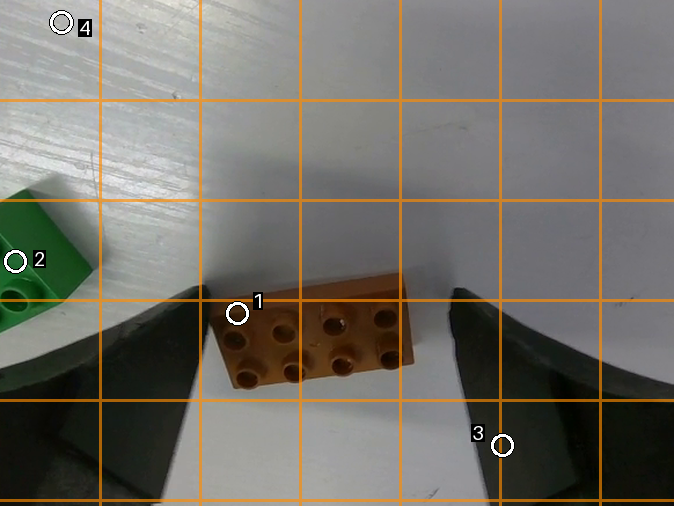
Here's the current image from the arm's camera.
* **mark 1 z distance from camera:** 15 cm
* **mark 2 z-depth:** 12 cm
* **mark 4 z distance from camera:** 11 cm
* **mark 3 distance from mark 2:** 13 cm
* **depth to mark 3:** 10 cm
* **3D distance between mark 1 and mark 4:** 9 cm
